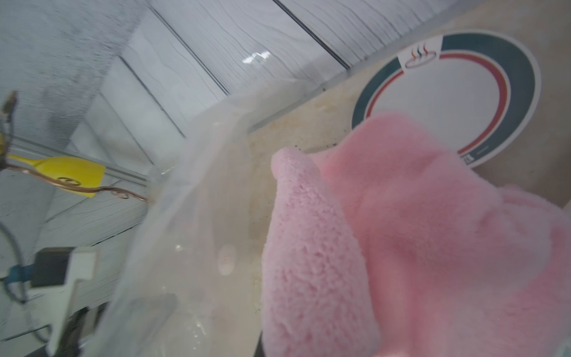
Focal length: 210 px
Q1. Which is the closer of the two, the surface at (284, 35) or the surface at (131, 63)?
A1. I'd say the surface at (284, 35).

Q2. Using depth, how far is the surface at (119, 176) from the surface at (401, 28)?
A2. I'd say 734 mm.

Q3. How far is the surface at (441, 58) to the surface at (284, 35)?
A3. They're about 223 mm apart.

